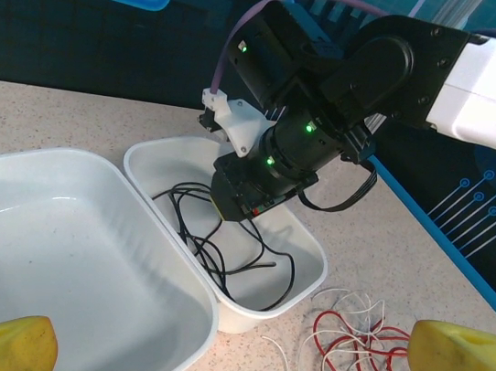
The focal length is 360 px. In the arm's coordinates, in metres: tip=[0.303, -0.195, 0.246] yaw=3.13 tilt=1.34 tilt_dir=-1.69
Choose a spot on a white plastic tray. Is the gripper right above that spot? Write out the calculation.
White plastic tray: pixel (44, 231)
Where the gripper would land: below the picture
Error right in the picture ≈ -0.104 m
Error up in the picture ≈ 0.200 m
Picture right, in the arm's axes = (cos(yaw), sin(yaw)) = (cos(3.13), sin(3.13)) = (-1.000, 0.012)
Picture up, in the arm's axes = (-sin(yaw), cos(yaw)) = (-0.012, -1.000)
Move = error right × picture right + error up × picture up = -0.104 × (-1.000, 0.012) + 0.200 × (-0.012, -1.000) = (0.102, -0.201) m
Goal = tip + move = (0.303, -0.195) + (0.102, -0.201) = (0.405, -0.396) m
Length of the move = √(0.102² + (-0.201)²) = 0.225 m
Lined up (within 0.02 m)? 0.225 ≥ 0.02, so no
